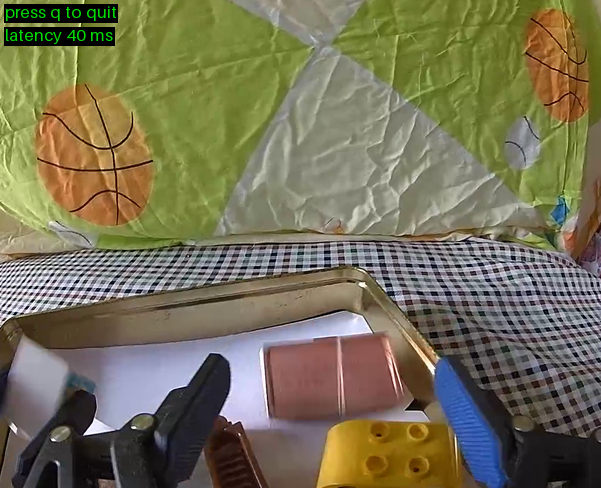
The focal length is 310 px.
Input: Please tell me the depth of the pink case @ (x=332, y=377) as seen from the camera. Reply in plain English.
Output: It's about 163 millimetres away.
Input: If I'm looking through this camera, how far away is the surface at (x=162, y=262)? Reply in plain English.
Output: Close to 331 millimetres.
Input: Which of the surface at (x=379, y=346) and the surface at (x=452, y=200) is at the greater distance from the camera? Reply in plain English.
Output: Farther: the surface at (x=452, y=200)
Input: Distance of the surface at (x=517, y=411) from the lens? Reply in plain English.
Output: I'd say 149 millimetres.
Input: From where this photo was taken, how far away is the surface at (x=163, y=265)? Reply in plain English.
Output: Estimated at 324 millimetres.
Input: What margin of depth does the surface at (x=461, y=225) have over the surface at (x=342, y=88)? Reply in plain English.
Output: Just about 75 millimetres.
